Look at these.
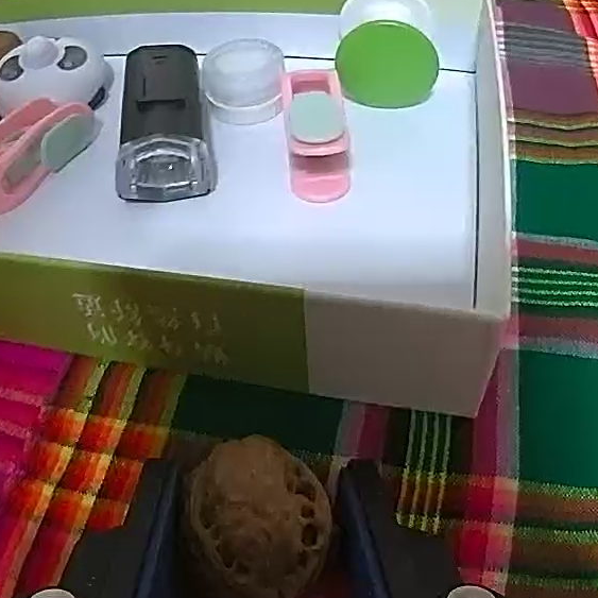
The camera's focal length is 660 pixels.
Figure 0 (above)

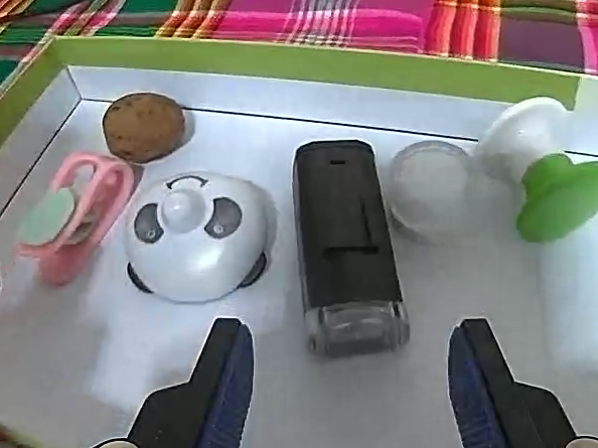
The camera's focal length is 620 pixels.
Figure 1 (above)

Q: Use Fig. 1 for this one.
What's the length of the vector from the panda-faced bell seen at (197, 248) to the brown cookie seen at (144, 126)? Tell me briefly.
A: The distance is about 5.6 centimetres.
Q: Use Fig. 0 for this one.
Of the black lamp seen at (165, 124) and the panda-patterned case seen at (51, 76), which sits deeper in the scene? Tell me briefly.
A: The panda-patterned case is farther.
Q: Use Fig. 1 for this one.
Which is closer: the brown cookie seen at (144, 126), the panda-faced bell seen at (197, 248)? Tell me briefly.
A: It looks like the panda-faced bell is nearer.
